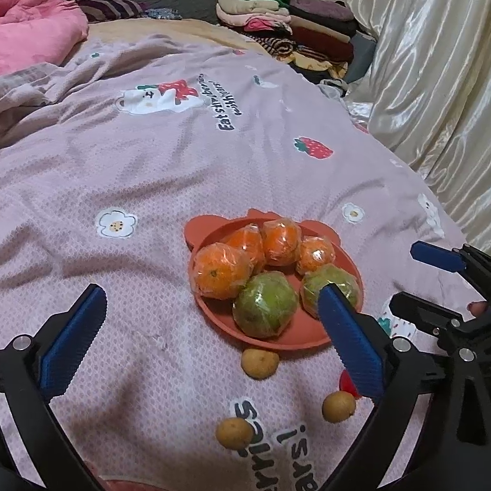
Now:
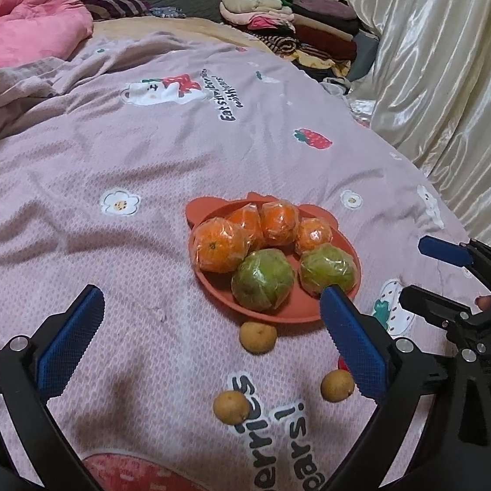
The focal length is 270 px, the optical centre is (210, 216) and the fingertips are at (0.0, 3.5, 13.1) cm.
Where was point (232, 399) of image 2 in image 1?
[235, 426]
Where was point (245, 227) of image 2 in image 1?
[246, 250]
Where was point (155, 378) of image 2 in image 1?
[158, 408]
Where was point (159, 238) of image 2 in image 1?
[158, 262]
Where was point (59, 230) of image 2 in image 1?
[53, 254]
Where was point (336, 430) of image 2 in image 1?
[337, 449]
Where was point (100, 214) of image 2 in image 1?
[96, 237]
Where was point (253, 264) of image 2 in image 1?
[255, 291]
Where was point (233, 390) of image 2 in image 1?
[236, 417]
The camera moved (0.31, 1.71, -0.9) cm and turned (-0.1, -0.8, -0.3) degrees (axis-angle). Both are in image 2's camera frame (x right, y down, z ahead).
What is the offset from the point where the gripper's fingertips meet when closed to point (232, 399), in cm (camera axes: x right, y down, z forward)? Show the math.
Match in image 1: (235, 426)
Lens distortion: too large to triangulate
Estimated depth ≈ 13.7 cm
Right of the camera ≈ 1.3 cm
Down from the camera ≈ 11.2 cm
From the fingertips = (right, down, depth) − fingertips = (1.3, 11.2, 13.7) − (0.0, 3.5, 13.1) = (1.3, 7.7, 0.6) cm
Would closing now pinch that exact spot? no
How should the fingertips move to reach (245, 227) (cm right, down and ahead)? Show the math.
Match in image 1: (246, 250)
Lens distortion: small
Without the rotation = (246, 250) rotated by (0.1, 0.8, 0.3) degrees = (250, 250)
Parallax in y = 250 − 227 = 23 px
Pixels from centre = 250 − 216 = 34 px
Depth = (focal length × move down − pixels from centre × move ahead) / parallax = (270 × 1.71 − 34 × (-0.9)) / 23 = (461.7 − (-30.6)) / 23 = 492.3 / 23 = 21.4 cm
Right of the camera = (x − centre x) × depth / focal length = (245 − 210) × 21.4 / 270 = 2.8 cm
Down from the camera = (y − centre y) × depth / focal length = (227 − 216) × 21.4 / 270 = 0.9 cm
From the fingertips = (right, down, depth) − fingertips = (2.8, 0.9, 21.4) − (0.0, 3.5, 13.1) = (2.8, -2.6, 8.3) cm
Would closing now pinch that exact spot? no
